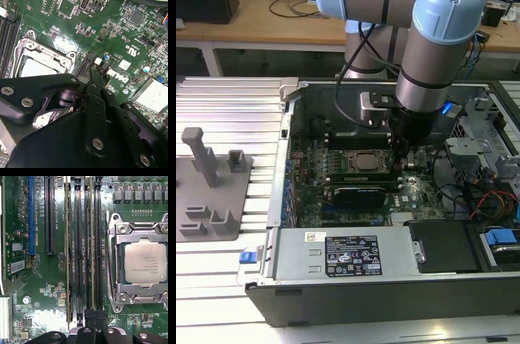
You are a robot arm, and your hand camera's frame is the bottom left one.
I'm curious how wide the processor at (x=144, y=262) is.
About 4.4 cm.
